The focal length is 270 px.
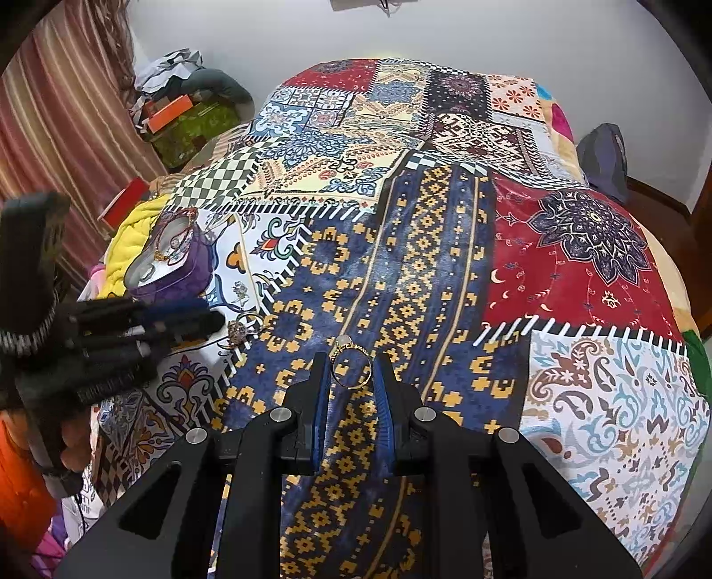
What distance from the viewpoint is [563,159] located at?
1.136ft

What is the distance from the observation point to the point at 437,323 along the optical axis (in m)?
0.17

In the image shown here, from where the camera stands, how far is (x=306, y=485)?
4.86 inches

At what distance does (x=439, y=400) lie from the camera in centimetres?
12.2

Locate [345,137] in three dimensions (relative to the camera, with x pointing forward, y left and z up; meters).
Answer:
(0.296, 0.002, 0.191)

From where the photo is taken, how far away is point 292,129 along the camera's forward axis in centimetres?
51.0

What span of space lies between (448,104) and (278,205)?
0.46 meters

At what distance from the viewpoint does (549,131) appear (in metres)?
0.38

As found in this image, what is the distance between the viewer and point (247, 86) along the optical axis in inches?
50.02

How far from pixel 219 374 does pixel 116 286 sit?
1.445ft

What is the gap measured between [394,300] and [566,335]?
11.7cm

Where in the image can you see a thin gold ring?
(346, 348)

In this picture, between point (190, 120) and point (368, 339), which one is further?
point (190, 120)

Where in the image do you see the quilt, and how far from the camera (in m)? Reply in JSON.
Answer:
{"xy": [445, 267], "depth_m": 0.189}

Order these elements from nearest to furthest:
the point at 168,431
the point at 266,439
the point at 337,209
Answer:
the point at 266,439 < the point at 168,431 < the point at 337,209

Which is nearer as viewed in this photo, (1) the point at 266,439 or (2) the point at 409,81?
(1) the point at 266,439

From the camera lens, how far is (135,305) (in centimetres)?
15.1

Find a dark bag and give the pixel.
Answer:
(605, 156)

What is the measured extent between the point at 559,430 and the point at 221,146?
1.25 metres

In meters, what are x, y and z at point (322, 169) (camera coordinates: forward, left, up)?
(0.249, 0.024, 0.123)

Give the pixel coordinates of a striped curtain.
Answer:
(58, 112)
